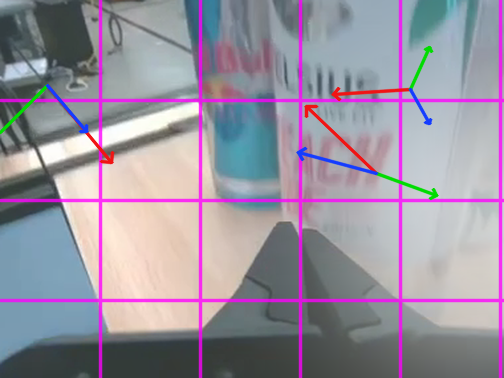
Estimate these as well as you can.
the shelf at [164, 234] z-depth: 21.1 centimetres
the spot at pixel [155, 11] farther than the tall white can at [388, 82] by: 482.2 centimetres
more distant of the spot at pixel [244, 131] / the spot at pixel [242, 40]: the spot at pixel [244, 131]
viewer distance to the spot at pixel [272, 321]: 6.2 centimetres
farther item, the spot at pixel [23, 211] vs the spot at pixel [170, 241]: the spot at pixel [23, 211]
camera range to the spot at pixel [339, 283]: 7.5 centimetres
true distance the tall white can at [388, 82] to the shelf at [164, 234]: 14.8 centimetres
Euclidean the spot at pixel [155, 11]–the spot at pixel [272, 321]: 539.0 centimetres
